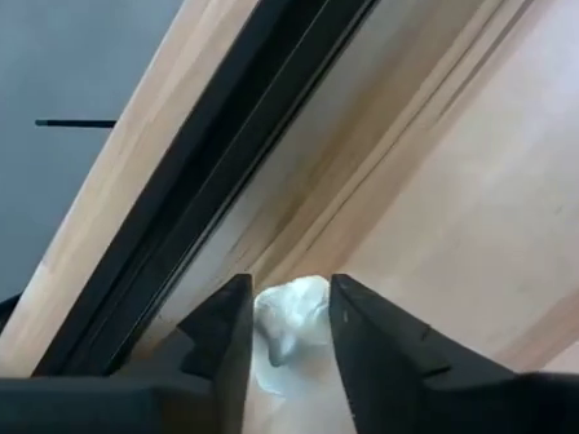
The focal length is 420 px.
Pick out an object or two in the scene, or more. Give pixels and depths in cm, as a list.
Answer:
- whitish garlic bulb (286, 330): 10.7 cm
- black frame rail (228, 141): 10.7 cm

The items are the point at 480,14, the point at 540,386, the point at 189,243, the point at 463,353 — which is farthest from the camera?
the point at 189,243

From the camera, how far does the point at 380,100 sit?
0.354ft

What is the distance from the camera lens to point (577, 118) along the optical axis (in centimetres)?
10.0

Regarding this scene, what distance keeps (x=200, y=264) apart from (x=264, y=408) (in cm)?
5.2

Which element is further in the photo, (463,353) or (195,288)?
(195,288)

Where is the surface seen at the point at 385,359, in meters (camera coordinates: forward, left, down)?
(0.072, -0.016, 0.024)

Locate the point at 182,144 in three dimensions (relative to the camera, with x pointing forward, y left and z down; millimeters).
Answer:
(105, 27, -18)

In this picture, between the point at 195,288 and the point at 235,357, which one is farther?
the point at 195,288

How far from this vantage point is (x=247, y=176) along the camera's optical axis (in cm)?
11.8

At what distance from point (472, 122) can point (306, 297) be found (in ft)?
0.195

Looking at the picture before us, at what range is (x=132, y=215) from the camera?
111mm

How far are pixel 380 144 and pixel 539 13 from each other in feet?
0.143

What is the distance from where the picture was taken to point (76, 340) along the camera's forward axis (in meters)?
0.130

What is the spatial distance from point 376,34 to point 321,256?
5.9 centimetres

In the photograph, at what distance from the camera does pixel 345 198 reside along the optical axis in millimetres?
115

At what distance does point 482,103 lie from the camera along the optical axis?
104mm

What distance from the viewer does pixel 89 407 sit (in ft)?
0.112
